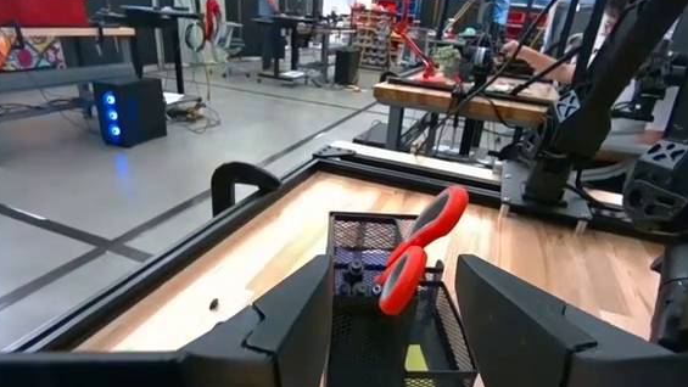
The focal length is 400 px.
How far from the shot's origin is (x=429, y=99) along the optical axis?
151.1 centimetres

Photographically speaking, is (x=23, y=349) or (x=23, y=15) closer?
(x=23, y=349)

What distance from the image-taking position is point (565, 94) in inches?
20.00

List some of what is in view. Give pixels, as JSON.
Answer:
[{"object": "black mesh organizer", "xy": [341, 231]}]

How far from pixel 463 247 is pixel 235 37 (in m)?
5.810

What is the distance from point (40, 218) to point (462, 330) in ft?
8.018

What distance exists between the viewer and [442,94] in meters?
1.519

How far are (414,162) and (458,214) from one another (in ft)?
1.749

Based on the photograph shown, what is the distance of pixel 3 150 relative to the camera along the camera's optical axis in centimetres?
290.3

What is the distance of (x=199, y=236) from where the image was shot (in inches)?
17.13

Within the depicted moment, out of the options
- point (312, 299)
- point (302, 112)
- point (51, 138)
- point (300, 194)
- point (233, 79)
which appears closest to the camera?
point (312, 299)

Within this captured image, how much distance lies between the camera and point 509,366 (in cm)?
7.4

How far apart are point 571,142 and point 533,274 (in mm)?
202

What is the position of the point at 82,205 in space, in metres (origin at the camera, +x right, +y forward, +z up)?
(-1.448, 2.243, -0.065)

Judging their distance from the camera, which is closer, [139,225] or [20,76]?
[139,225]

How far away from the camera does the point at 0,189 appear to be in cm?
236.8

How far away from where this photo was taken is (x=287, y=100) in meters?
4.826

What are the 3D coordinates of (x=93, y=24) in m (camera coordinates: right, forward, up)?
(-1.878, 3.074, 1.264)
